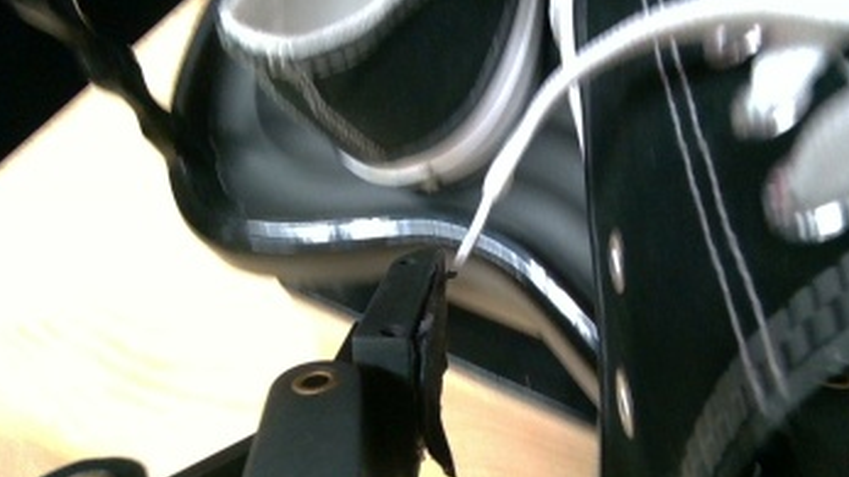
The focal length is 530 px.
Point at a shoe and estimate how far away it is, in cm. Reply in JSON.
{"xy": [390, 47], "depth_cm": 11.6}
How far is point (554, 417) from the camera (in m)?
0.24
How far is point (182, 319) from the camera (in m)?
0.29
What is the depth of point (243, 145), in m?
0.20
